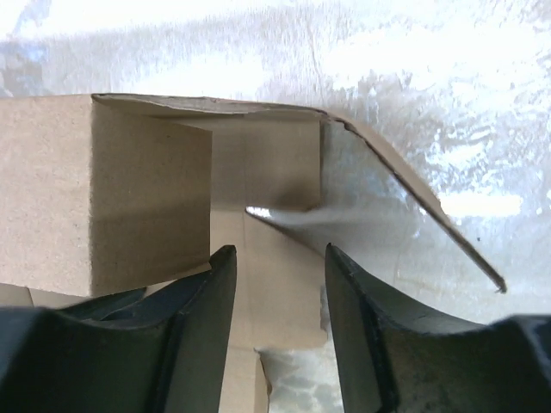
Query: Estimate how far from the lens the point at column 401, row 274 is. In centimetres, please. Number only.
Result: 17.1
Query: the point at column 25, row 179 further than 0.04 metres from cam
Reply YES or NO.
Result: YES
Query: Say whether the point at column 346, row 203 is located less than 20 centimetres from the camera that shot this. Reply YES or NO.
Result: YES
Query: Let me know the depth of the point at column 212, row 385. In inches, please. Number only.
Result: 3.9
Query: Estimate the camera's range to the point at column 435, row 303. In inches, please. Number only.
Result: 6.7
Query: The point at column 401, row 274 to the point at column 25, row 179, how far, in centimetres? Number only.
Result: 15.7
